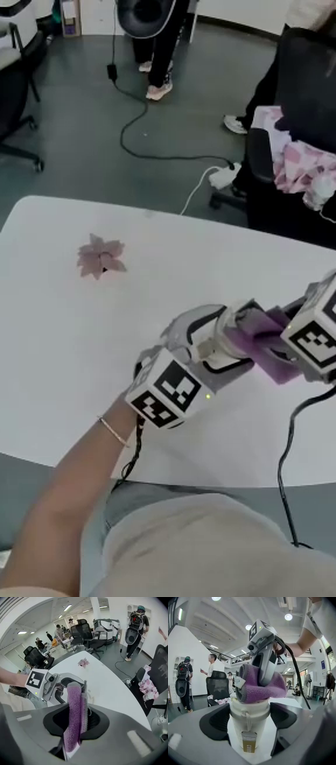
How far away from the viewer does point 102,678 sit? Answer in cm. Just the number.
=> 36.2
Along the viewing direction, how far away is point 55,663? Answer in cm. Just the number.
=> 192.7
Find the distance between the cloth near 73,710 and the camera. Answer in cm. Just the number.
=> 7.4
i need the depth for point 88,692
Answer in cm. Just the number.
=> 33.3
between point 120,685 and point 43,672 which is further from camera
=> point 120,685
